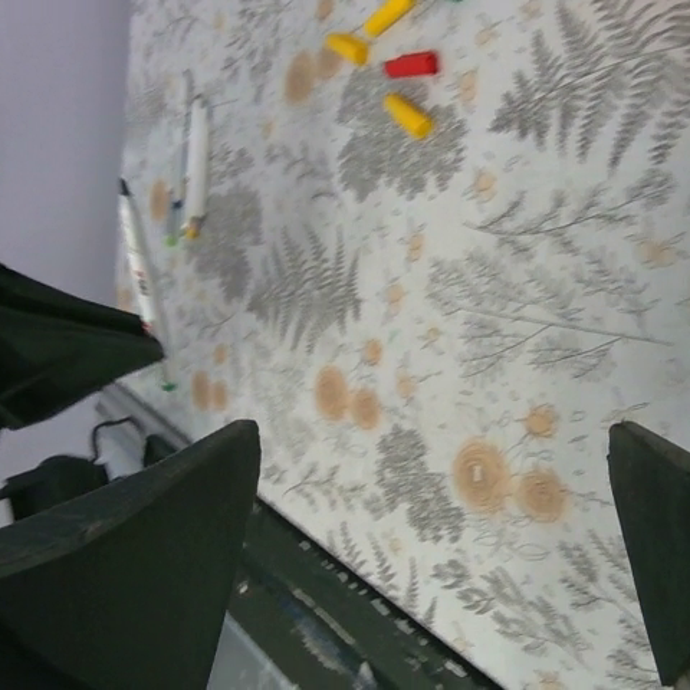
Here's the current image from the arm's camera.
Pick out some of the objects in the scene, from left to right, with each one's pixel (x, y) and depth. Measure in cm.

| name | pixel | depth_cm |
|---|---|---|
| white marker | [197, 151] | 57.5 |
| yellow block | [354, 49] | 40.8 |
| yellow block | [417, 124] | 36.6 |
| red block | [419, 63] | 36.6 |

